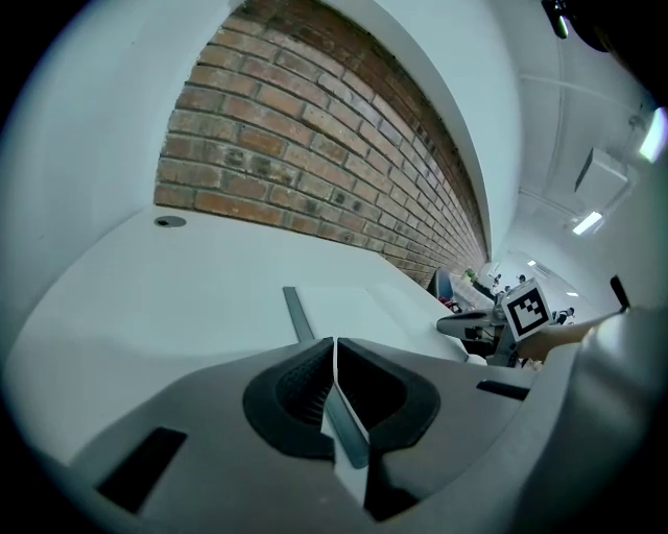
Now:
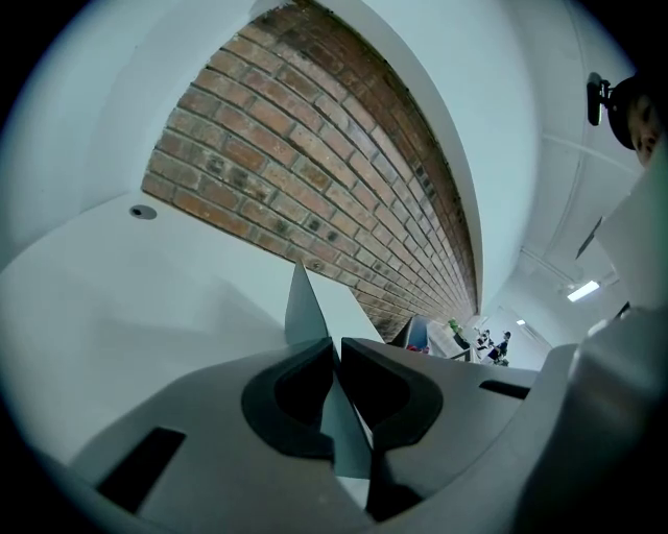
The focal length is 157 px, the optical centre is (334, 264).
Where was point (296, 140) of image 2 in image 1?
[310, 119]
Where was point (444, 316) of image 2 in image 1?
[459, 267]
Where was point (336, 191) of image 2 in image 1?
[353, 161]
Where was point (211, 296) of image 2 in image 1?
[288, 277]
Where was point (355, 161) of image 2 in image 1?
[364, 130]
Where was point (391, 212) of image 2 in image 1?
[403, 173]
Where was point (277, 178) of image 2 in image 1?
[299, 159]
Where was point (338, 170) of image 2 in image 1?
[352, 141]
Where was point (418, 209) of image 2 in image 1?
[424, 166]
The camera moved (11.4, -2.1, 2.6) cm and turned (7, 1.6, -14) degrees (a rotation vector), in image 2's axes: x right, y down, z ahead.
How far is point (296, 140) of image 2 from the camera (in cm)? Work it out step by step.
Same point in image 1: (310, 119)
Lens distortion: too large to triangulate
Estimated depth ≈ 34.6 cm
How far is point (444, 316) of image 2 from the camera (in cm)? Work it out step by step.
Same point in image 1: (459, 267)
Lens distortion: too large to triangulate
Estimated depth ≈ 176.3 cm
